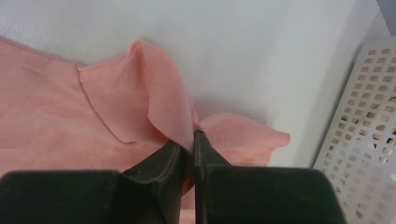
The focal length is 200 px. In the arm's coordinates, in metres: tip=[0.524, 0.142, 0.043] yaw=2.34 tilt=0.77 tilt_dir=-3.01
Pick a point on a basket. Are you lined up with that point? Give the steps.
Basket: pixel (364, 131)
Where the gripper would land if lowered straight down: (176, 126)
Error right in the image ~ 0.219 m
Error up in the image ~ -0.033 m
Image right, in the arm's axes = (cos(yaw), sin(yaw)) = (cos(2.34), sin(2.34)) = (-0.696, 0.718)
Image up, in the arm's axes = (-sin(yaw), cos(yaw)) = (-0.718, -0.696)
Move = error right * image right + error up * image up = 0.219 * (-0.696, 0.718) + (-0.033) * (-0.718, -0.696) = (-0.129, 0.180) m
New position = tip + move = (0.524, 0.142) + (-0.129, 0.180) = (0.395, 0.322) m
Length of the move = sqrt((-0.129)**2 + 0.180**2) = 0.221 m
Lined up (within 0.02 m)? 0.221 >= 0.02, so no
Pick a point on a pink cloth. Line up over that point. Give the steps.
Pink cloth: pixel (164, 103)
Where the gripper would land if lowered straight down: (176, 126)
Error right in the image ~ -0.012 m
Error up in the image ~ 0.022 m
Image right, in the arm's axes = (cos(yaw), sin(yaw)) = (cos(2.34), sin(2.34)) = (-0.696, 0.718)
Image up, in the arm's axes = (-sin(yaw), cos(yaw)) = (-0.718, -0.696)
Move = error right * image right + error up * image up = -0.012 * (-0.696, 0.718) + 0.022 * (-0.718, -0.696) = (-0.007, -0.024) m
New position = tip + move = (0.524, 0.142) + (-0.007, -0.024) = (0.517, 0.118) m
Length of the move = sqrt((-0.007)**2 + (-0.024)**2) = 0.025 m
Lined up to begin with (within 0.02 m)? 0.025 >= 0.02, so no
